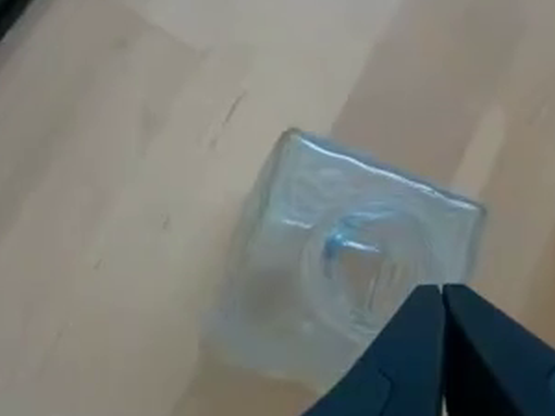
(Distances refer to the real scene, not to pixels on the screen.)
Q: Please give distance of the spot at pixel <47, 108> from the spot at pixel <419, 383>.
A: 6.2 inches
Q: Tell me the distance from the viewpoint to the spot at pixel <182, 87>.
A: 7.8 inches
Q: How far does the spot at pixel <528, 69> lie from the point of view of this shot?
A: 8.7 inches
